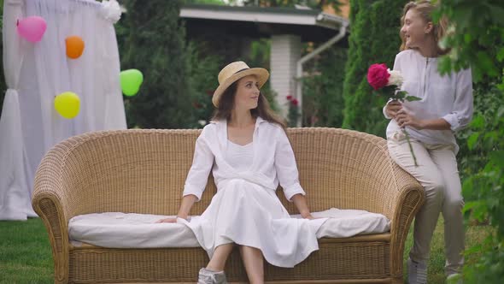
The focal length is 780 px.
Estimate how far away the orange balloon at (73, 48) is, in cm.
700.8
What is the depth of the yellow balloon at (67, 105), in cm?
671.1
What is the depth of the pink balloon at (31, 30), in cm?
653.5
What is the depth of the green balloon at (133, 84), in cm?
753.5
